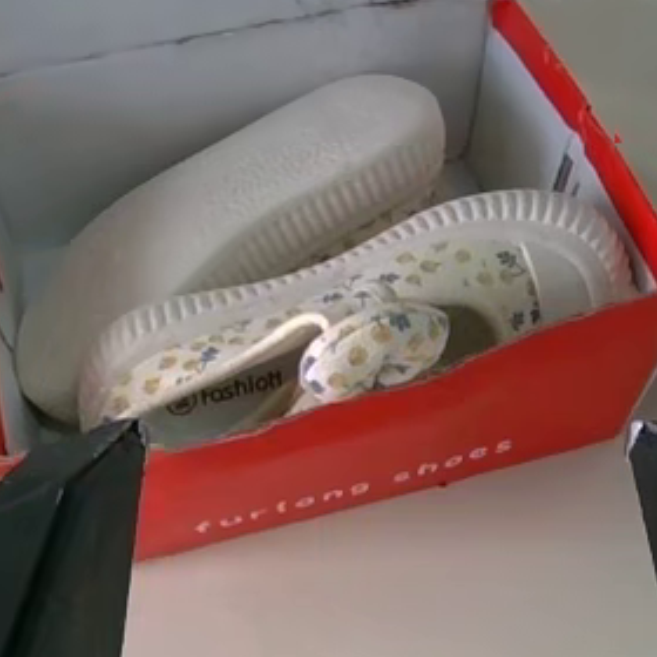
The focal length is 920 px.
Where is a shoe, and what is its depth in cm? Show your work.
Position in the image: (479, 271)
Opposite edges: (81, 412), (613, 227)
Size in pixels = √((613 - 81)² + (412 - 227)²) = 563 px
Real size ≈ 15.2 cm
Distance from the camera = focal length · real size / size in pixels = 920 · 15.2 / 563 = 24.8 cm
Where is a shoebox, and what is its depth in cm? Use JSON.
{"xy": [113, 5], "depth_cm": 27.0}
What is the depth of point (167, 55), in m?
0.282
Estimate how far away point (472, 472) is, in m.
0.279
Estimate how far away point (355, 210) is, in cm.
27.6
